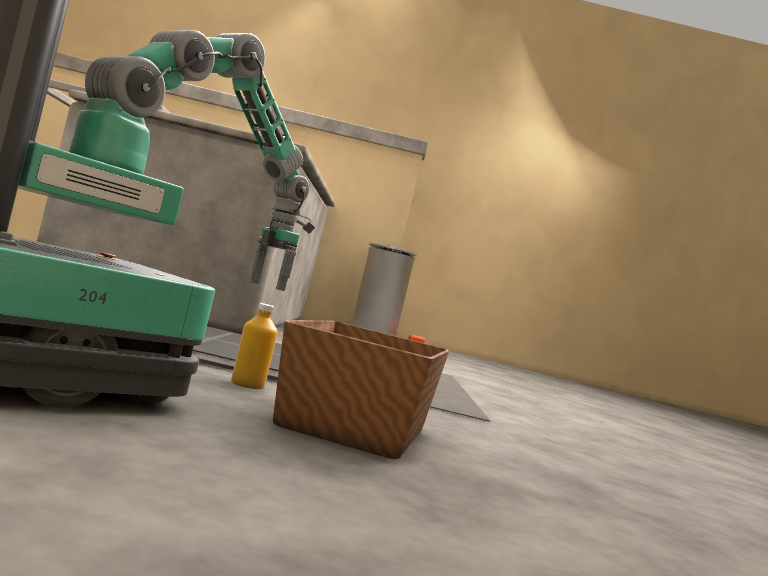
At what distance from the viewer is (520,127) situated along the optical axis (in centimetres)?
532.2

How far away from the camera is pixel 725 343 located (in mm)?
5319

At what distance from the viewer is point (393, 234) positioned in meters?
4.73

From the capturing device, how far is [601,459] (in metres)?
1.95

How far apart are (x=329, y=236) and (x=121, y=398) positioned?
3.46 m

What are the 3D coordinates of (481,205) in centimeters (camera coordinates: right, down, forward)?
(77.2, -65.3, 531.7)

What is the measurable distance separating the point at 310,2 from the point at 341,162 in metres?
1.52

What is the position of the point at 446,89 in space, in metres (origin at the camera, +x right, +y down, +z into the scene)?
(0.495, -1.573, 5.322)

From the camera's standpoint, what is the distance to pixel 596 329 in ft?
17.44

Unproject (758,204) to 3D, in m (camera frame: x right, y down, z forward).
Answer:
(2.971, -0.662, 5.327)

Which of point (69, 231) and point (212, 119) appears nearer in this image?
point (69, 231)

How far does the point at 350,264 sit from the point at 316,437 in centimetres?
337.6

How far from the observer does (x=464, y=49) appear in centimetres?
532.4

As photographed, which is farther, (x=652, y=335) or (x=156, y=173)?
(x=652, y=335)

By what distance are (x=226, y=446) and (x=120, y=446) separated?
0.19 metres

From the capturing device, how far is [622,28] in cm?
533.1

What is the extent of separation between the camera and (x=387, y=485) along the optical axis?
1.17m

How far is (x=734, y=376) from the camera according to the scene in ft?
17.45

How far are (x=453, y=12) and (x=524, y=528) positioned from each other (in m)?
4.96

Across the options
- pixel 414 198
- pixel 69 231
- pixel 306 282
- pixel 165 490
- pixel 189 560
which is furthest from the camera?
pixel 414 198

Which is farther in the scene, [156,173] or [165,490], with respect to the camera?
[156,173]

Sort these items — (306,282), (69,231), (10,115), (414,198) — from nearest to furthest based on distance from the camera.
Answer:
(10,115) < (69,231) < (306,282) < (414,198)

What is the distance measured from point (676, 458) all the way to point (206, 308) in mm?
1804
